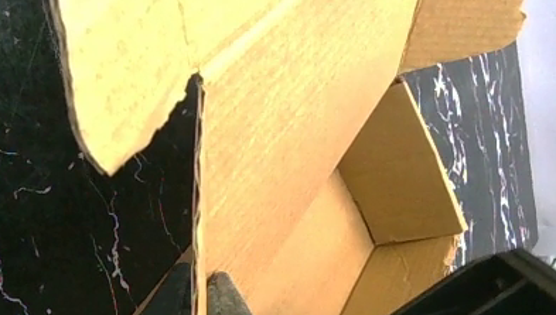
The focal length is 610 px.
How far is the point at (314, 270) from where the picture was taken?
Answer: About 28.4 cm.
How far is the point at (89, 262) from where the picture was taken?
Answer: About 19.4 cm.
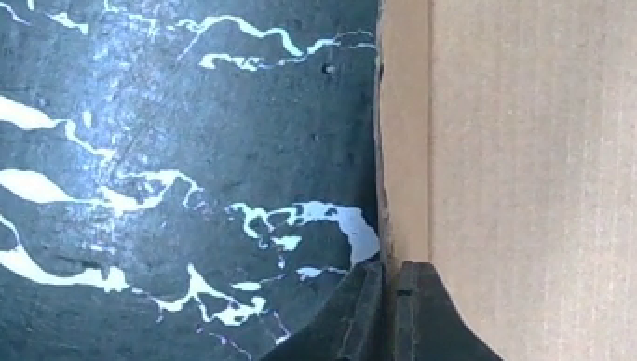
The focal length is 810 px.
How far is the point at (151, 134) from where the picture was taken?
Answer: About 18.4 cm.
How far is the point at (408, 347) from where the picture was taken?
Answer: About 9.9 cm.
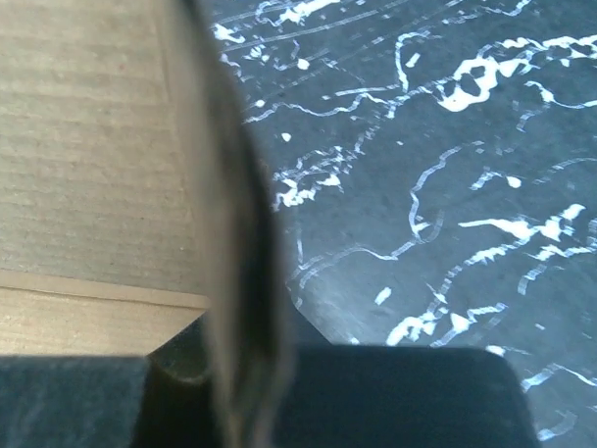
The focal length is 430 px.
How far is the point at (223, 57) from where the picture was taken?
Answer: About 25.9 cm.
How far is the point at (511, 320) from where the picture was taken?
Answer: About 21.5 cm.
